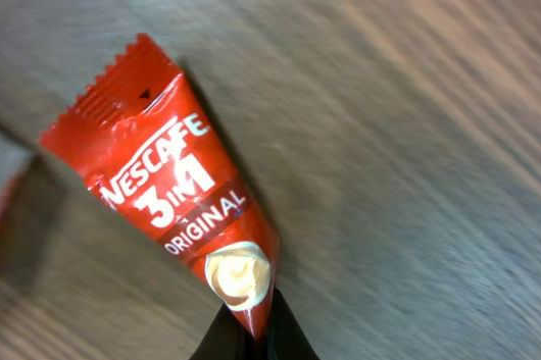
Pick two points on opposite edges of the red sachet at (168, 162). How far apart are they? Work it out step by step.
True size ≈ 5.9 cm
Edges: (90, 85), (276, 267)
Size in the image = sqrt((276 - 90)^2 + (267 - 85)^2) = 260 px
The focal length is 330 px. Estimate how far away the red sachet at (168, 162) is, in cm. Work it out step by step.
Depth = focal length * true size / size in the image = 330 * 5.9 / 260 = 7.5 cm
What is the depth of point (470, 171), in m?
0.08
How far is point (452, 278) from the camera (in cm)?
9.3
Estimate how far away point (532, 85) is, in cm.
7.7
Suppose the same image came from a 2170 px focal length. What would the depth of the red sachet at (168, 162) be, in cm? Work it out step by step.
Depth = focal length * true size / size in the image = 2170 * 5.9 / 260 = 49.2 cm
